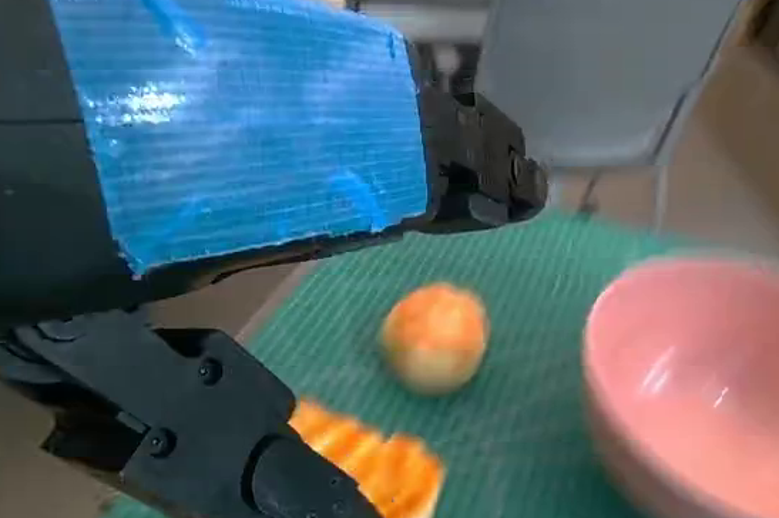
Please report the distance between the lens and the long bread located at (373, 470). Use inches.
11.9 in or so.

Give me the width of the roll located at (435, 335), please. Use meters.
Roughly 0.077 m.

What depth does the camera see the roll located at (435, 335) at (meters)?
I'd estimate 0.373 m.

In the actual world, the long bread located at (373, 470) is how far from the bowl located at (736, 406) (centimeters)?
~25.8 cm

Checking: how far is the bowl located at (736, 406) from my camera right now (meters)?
I'd say 0.386 m.

